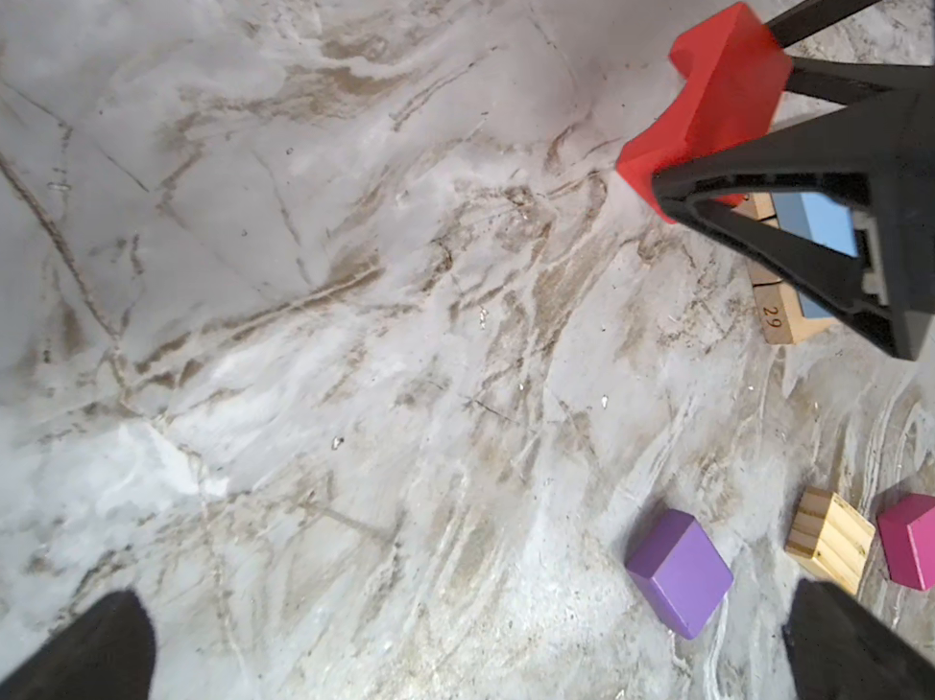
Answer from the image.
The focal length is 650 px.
is the tan cube seen at (833, 537) left or right of the purple cube seen at (680, 573) in this picture?
right
In the photo, is the magenta cube seen at (917, 525) right or left of the purple cube seen at (680, 573)?
right
To get the magenta cube seen at (917, 525) over to the red block seen at (731, 61), would it have to go right or left in the image?
left
Check this for me: is the purple cube seen at (680, 573) wider than 2 cm?
yep
For moving the magenta cube seen at (917, 525) to the red block seen at (731, 61), state the direction in the image: up or down.
up
Toward the tan cube seen at (833, 537), does the red block seen at (731, 61) need to move up or down in the image?
down
